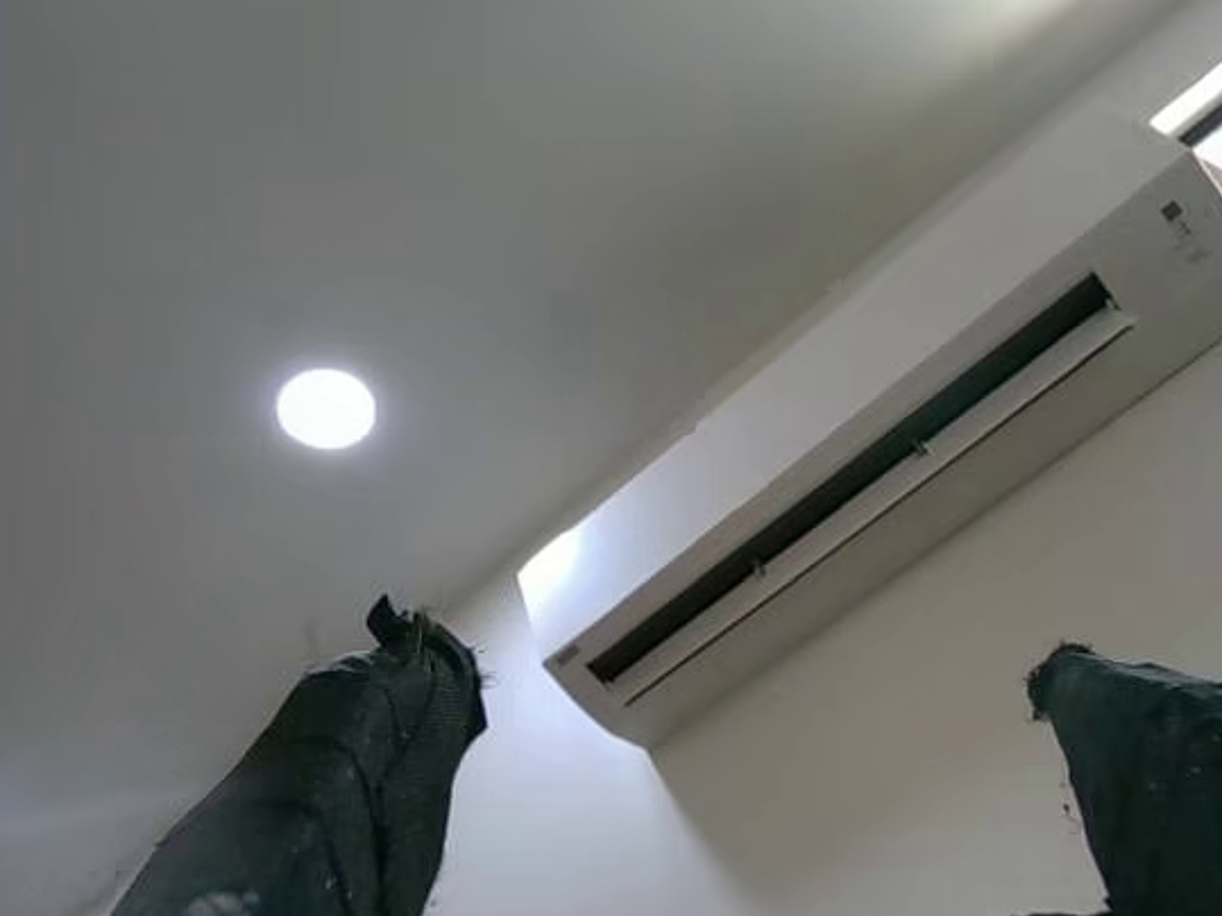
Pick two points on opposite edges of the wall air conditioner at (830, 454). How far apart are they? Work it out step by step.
Actual size ≈ 55.4 cm
Edge pixels: (544, 663), (1209, 178)
Size in pixels = √((1209 − 544)² + (663 − 178)²) = 823 px
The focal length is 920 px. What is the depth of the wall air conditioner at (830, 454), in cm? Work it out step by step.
Depth = focal length × actual size / size in pixels = 920 × 55.4 / 823 = 61.9 cm
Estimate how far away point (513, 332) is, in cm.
92.5
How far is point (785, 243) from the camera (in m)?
0.978
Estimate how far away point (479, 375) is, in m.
0.942
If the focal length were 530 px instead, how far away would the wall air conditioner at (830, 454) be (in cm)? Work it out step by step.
Depth = focal length × actual size / size in pixels = 530 × 55.4 / 823 = 35.7 cm
